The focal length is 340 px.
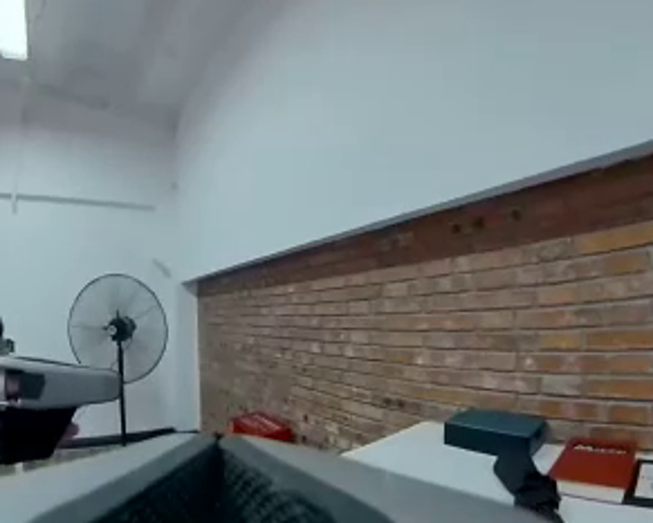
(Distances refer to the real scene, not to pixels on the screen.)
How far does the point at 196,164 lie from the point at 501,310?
7.795 ft

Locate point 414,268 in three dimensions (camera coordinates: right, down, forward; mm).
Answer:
(311, 23, 1241)

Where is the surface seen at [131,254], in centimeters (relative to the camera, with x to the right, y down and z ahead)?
(-168.6, -6.9, 261.3)

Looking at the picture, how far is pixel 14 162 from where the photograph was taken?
2016 millimetres

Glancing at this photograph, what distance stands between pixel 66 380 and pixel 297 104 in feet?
5.250

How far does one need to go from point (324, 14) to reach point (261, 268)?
1.385m

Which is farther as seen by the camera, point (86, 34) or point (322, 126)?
point (86, 34)

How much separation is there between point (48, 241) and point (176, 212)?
1194 millimetres

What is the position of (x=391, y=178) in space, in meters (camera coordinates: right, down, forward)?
(0.221, -0.273, 1.148)

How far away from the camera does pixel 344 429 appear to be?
1420 millimetres

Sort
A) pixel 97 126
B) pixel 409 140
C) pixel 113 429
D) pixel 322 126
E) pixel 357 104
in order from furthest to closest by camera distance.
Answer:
pixel 97 126
pixel 113 429
pixel 322 126
pixel 357 104
pixel 409 140

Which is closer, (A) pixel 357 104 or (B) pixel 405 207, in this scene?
(B) pixel 405 207

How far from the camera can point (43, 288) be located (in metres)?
2.083

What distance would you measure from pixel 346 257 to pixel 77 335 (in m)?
2.044

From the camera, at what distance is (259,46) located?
183.2 centimetres

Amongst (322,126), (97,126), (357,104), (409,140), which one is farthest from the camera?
(97,126)

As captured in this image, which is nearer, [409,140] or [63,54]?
[409,140]

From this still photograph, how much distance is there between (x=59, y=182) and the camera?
2.262 meters

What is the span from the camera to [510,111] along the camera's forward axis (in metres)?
0.850

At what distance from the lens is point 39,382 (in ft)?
0.563

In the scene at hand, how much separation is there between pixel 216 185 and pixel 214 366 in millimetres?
1401

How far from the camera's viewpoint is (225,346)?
2351mm

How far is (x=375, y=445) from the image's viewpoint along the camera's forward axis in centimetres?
93.8
